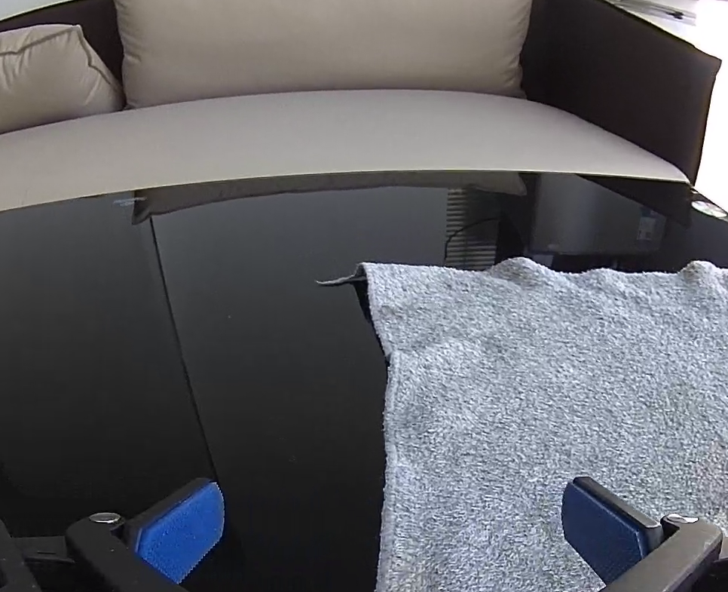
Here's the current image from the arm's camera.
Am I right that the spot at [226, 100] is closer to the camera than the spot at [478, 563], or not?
No
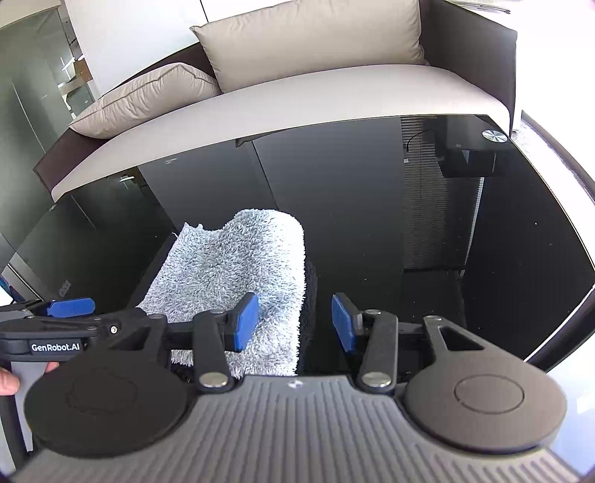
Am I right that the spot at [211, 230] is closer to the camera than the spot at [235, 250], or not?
No
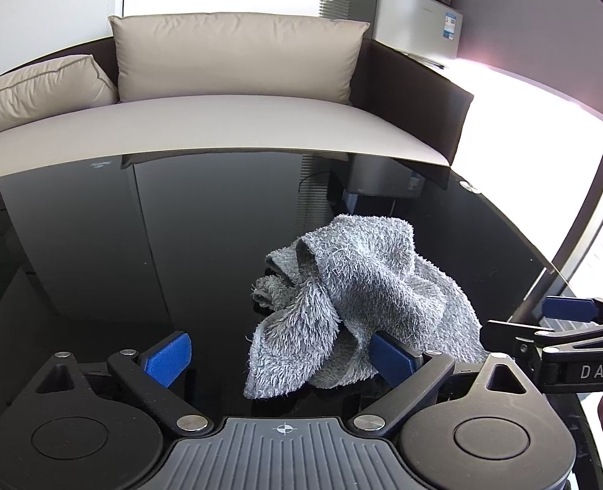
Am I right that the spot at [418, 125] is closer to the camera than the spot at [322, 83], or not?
Yes
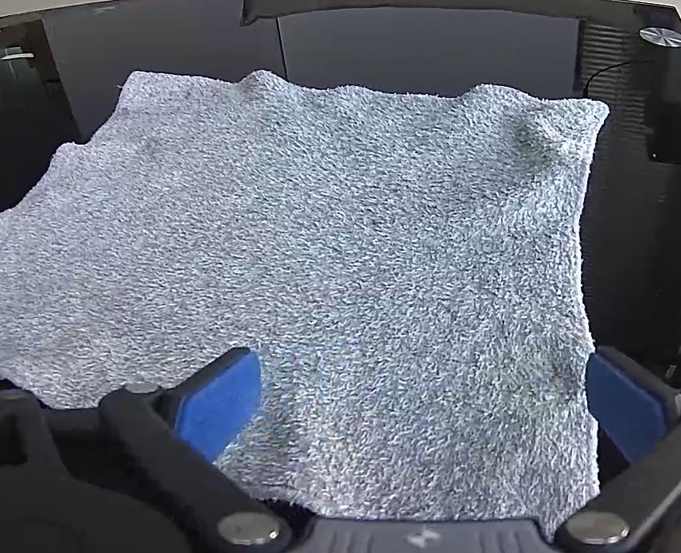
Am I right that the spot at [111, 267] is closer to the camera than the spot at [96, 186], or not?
Yes
